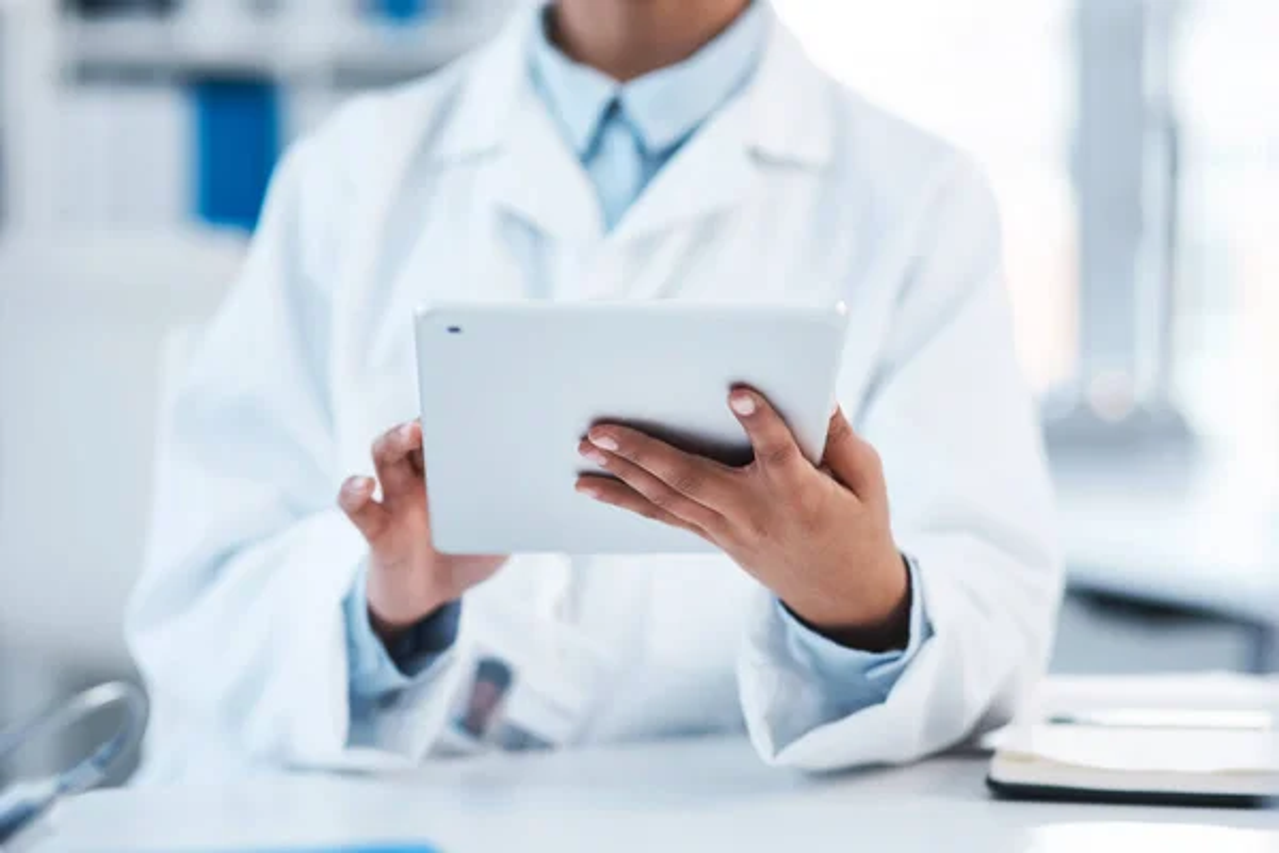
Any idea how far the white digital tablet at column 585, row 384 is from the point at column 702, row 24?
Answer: ~0.54 m
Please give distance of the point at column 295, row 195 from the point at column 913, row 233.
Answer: 0.46 m or so.
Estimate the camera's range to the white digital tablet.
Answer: Looks like 1.41 m.
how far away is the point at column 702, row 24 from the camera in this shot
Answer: 1.87 m or so.
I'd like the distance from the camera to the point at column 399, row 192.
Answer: About 1.86 m.
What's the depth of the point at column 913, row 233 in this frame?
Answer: It's roughly 1.79 m from the lens.
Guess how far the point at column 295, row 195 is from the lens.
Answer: That's 1.88 m.
